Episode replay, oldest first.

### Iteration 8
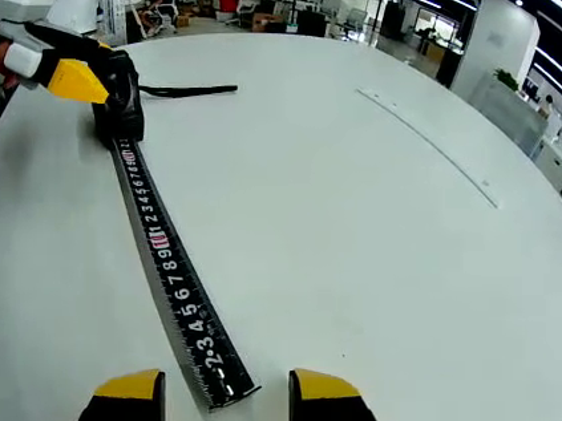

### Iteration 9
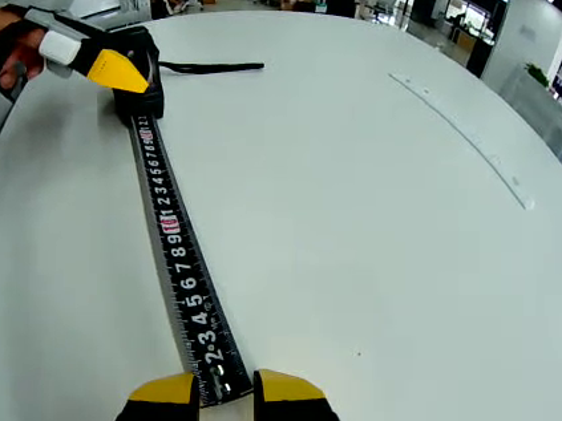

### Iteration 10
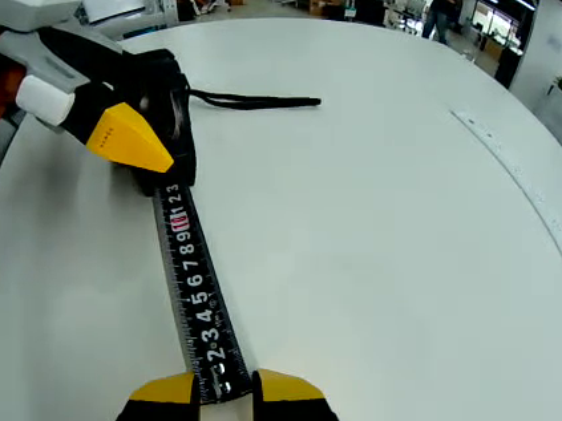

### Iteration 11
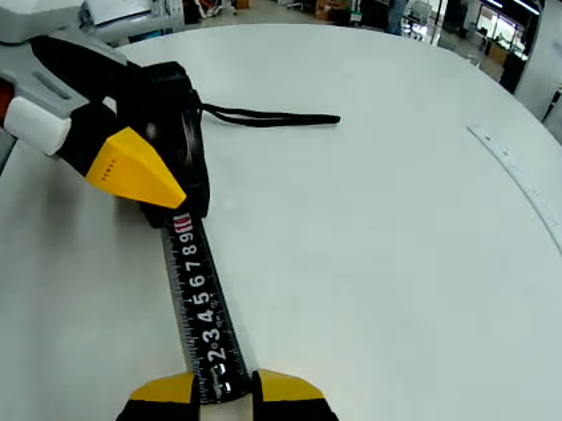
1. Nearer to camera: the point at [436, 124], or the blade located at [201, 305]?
The blade located at [201, 305]
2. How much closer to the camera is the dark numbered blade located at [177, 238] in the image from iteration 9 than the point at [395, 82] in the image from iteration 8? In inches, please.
17.1 inches
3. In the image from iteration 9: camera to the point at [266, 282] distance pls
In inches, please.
6.0 inches
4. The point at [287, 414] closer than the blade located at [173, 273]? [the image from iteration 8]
Yes
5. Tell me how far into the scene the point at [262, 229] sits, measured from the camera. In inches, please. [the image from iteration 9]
6.8 inches
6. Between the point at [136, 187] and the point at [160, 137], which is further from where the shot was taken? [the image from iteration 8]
The point at [160, 137]
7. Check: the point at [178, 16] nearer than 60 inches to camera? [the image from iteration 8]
No
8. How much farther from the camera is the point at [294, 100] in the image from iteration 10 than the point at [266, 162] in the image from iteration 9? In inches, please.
2.0 inches
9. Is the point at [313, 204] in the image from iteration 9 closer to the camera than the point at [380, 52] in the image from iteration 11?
Yes
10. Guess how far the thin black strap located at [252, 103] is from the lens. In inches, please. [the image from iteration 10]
10.1 inches
